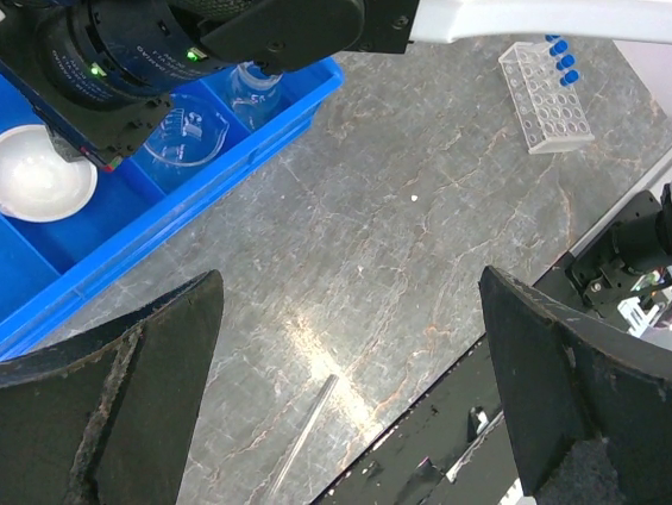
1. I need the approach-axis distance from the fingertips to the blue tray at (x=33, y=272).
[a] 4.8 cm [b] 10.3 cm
b
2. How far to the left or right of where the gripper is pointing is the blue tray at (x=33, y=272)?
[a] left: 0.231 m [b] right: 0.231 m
a
